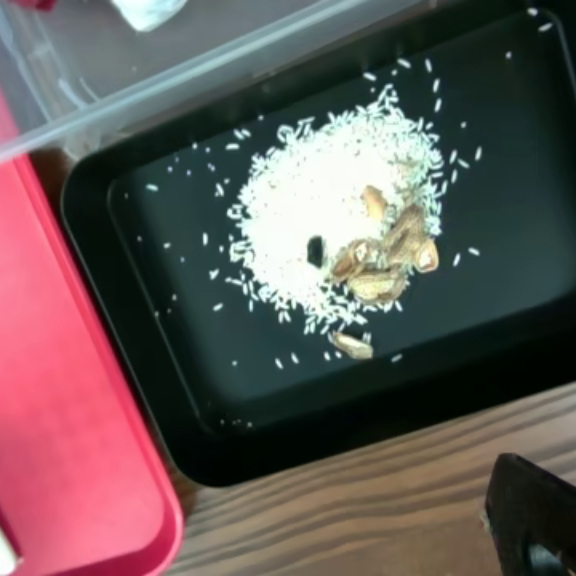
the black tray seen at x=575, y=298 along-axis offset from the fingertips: 18cm
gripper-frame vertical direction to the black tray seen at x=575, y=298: Down
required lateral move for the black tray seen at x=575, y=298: Right
